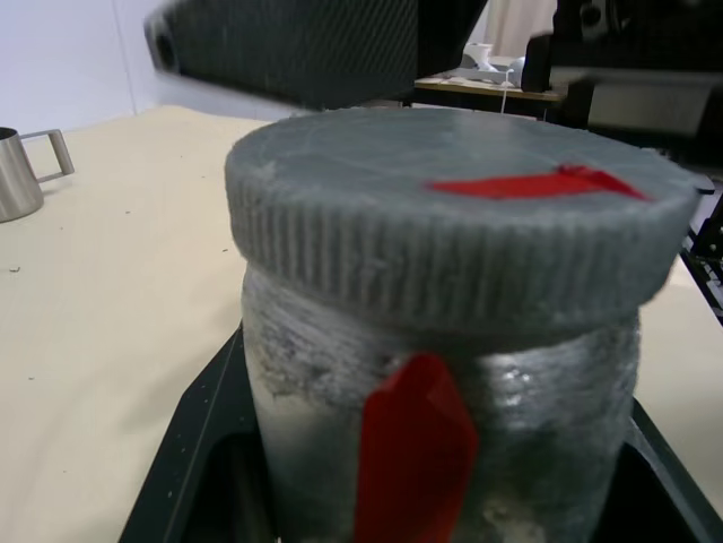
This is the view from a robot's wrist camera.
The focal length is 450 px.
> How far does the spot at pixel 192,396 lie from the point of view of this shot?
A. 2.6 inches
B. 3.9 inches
A. 2.6 inches
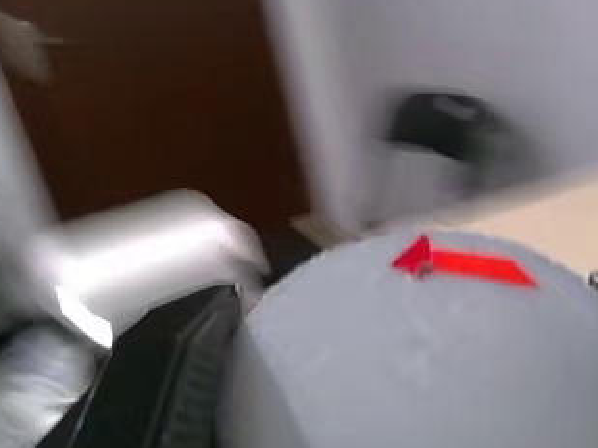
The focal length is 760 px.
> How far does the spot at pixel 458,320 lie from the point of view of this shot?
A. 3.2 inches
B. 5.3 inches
A. 3.2 inches
